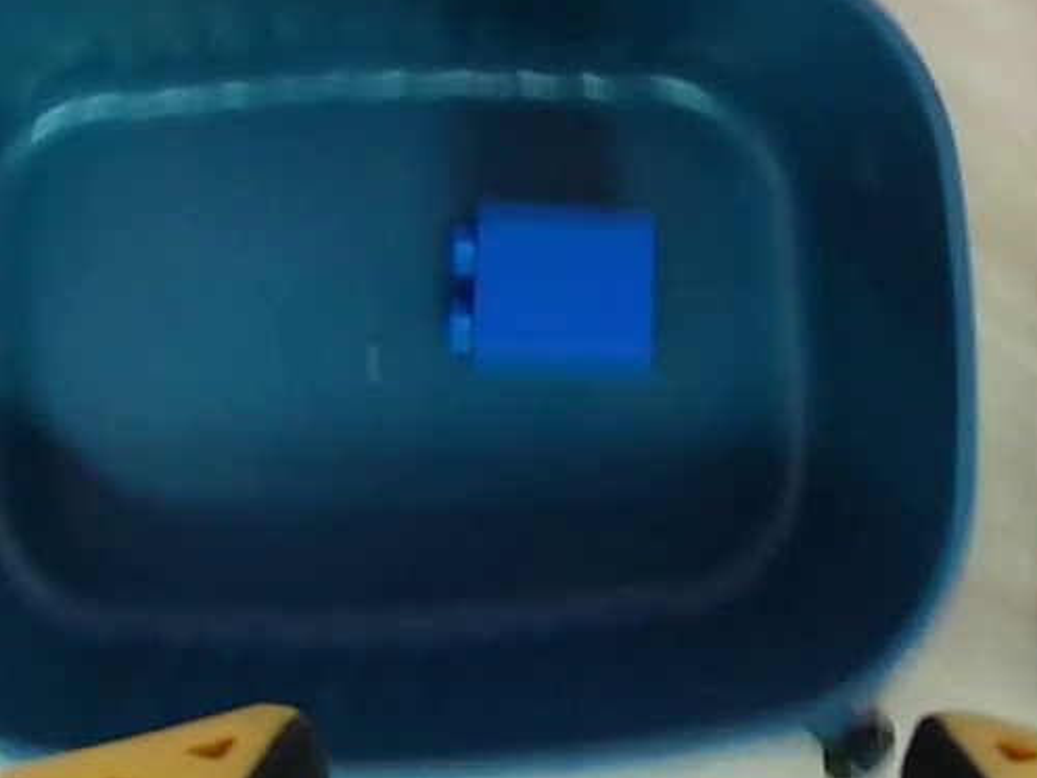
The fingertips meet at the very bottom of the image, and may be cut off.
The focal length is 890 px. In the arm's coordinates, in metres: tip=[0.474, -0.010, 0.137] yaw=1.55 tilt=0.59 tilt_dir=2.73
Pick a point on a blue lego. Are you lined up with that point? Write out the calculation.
Blue lego: at (561, 285)
Going straight down, the gripper lands at: (487, 561)
Error right in the image ≈ 0.012 m
Error up in the image ≈ 0.064 m
Image right, in the arm's axes = (cos(yaw), sin(yaw)) = (cos(1.55), sin(1.55)) = (0.021, 1.000)
Image up, in the arm's axes = (-sin(yaw), cos(yaw)) = (-1.000, 0.021)
Move = error right × image right + error up × image up = 0.012 × (0.021, 1.000) + 0.064 × (-1.000, 0.021) = (-0.064, 0.013) m
New position = tip + move = (0.474, -0.010) + (-0.064, 0.013) = (0.410, 0.003) m
Length of the move = √((-0.064)² + 0.013²) = 0.065 m
Lined up (within 0.02 m)? 0.065 ≥ 0.02, so no
